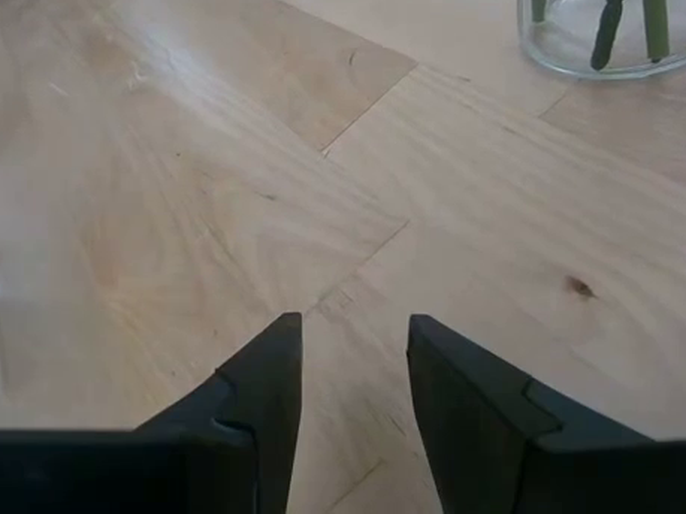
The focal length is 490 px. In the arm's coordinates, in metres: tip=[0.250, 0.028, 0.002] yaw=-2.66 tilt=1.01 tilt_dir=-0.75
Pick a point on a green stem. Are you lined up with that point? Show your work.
Green stem: at (655, 0)
Going straight down, the gripper lands at: (383, 352)
Error right in the image ≈ 0.086 m
Error up in the image ≈ 0.083 m
Image right, in the arm's axes = (cos(yaw), sin(yaw)) = (cos(-2.66), sin(-2.66)) = (-0.886, -0.463)
Image up, in the arm's axes = (-sin(yaw), cos(yaw)) = (0.463, -0.886)
Move = error right * image right + error up * image up = 0.086 * (-0.886, -0.463) + 0.083 * (0.463, -0.886) = (-0.038, -0.113) m
Goal = tip + move = (0.250, 0.028) + (-0.038, -0.113) = (0.212, -0.085) m
Length of the move = sqrt((-0.038)^2 + (-0.113)^2) = 0.119 m
Lined up (within 0.02 m)? 0.119 >= 0.02, so no
